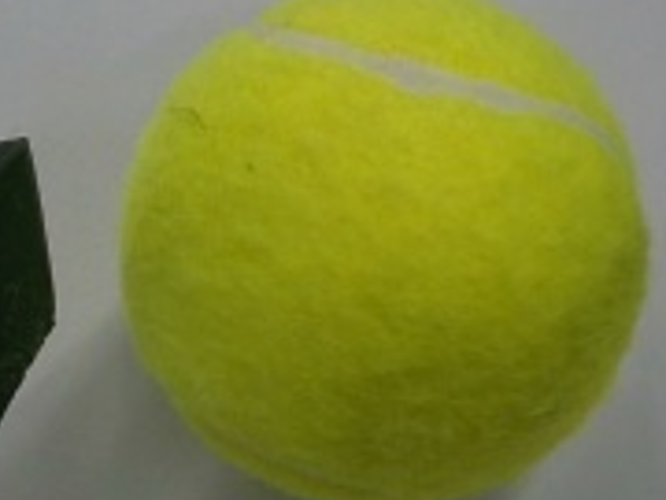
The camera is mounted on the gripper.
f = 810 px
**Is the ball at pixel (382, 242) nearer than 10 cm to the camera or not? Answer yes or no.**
Yes.

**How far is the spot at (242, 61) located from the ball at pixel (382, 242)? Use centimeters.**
About 2.6 cm.

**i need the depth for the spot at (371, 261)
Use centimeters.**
Its depth is about 7.6 cm.

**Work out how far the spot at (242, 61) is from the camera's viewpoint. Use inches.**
3.4 in from the camera.

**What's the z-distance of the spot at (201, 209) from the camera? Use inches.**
Its depth is about 3.2 in.

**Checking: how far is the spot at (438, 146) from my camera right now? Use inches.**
Looks like 3.0 in.

